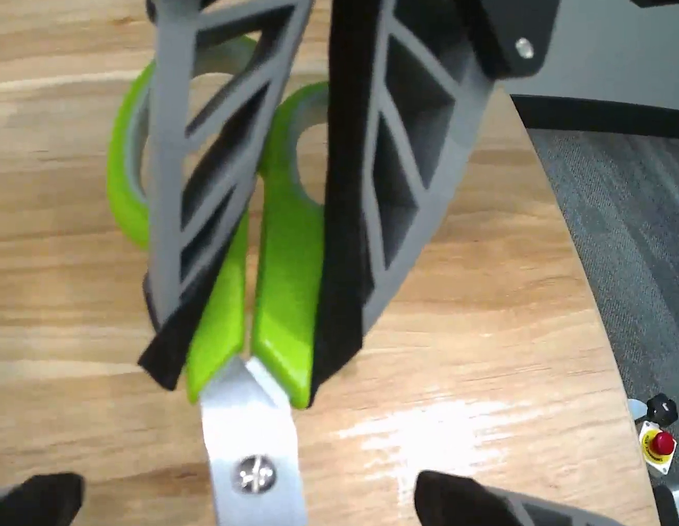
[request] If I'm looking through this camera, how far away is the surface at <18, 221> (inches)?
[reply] 7.4 inches
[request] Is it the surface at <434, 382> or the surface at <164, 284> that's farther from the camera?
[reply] the surface at <434, 382>
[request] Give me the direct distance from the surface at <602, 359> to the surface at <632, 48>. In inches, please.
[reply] 58.8 inches
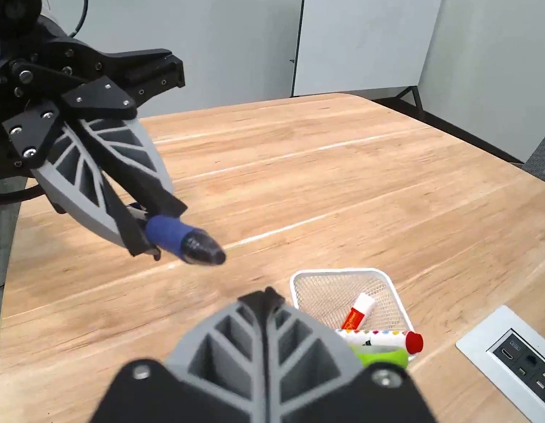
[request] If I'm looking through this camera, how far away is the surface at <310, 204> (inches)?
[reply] 23.8 inches
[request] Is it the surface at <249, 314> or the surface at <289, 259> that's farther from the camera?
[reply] the surface at <289, 259>
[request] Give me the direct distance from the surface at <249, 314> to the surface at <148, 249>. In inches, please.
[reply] 2.0 inches
